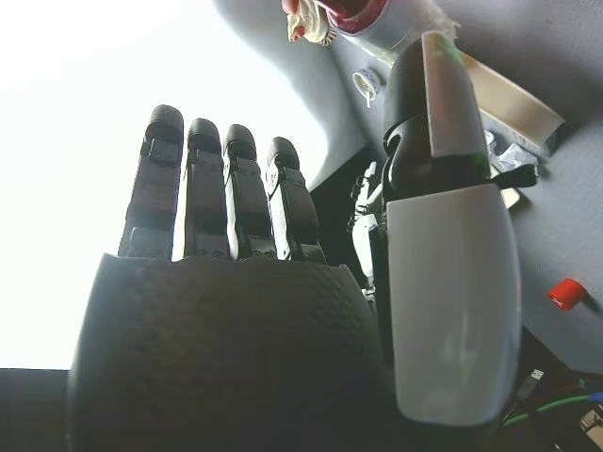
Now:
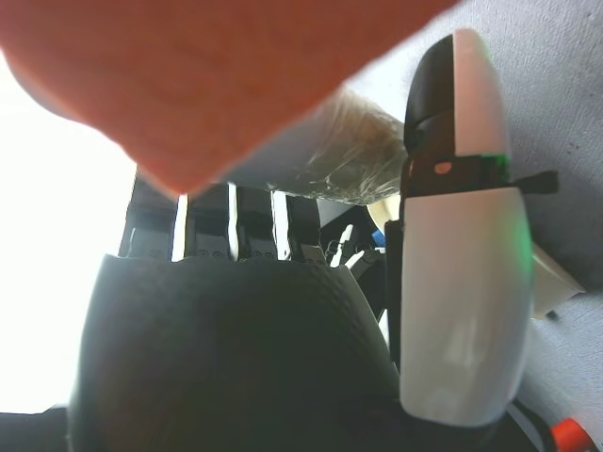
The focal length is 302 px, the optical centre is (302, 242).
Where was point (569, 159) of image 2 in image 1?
[549, 31]
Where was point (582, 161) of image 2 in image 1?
[557, 30]
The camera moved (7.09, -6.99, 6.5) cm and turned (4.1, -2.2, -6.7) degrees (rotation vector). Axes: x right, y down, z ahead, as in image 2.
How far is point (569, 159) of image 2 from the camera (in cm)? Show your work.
Same point in image 1: (549, 31)
Lens distortion: too large to triangulate
Depth by eye ≈ 11.9 cm
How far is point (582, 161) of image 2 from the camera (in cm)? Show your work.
Same point in image 1: (557, 30)
Lens distortion: too large to triangulate
Depth by eye ≈ 11.5 cm
